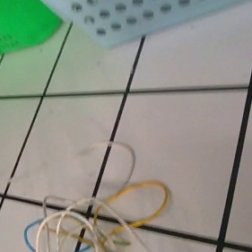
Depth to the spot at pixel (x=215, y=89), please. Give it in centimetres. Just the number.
24.0
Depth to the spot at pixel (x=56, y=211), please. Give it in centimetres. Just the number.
26.8
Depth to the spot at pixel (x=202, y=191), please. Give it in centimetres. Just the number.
21.1
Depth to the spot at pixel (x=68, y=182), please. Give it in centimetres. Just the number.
27.6
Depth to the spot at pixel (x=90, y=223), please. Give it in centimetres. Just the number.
24.4
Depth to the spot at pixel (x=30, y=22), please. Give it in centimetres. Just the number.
35.2
